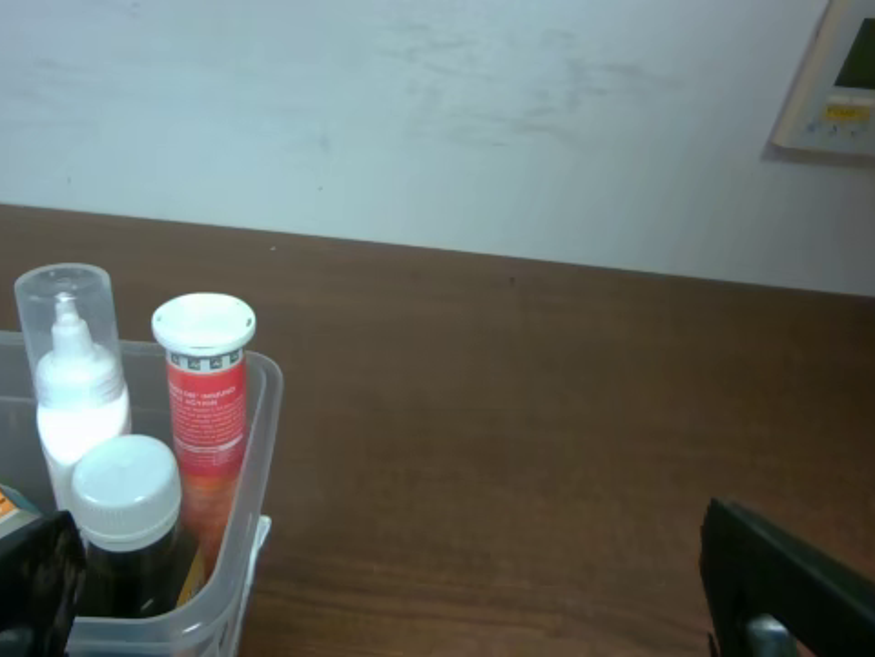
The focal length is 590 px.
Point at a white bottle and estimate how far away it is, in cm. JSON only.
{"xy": [84, 402], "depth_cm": 20.5}
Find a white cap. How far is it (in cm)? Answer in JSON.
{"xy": [124, 484], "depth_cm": 17.1}
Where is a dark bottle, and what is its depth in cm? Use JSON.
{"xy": [144, 563], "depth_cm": 17.6}
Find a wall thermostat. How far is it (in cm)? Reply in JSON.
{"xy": [874, 92], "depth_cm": 52.3}
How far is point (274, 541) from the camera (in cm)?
29.5
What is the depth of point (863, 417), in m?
0.428
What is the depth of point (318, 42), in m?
0.548
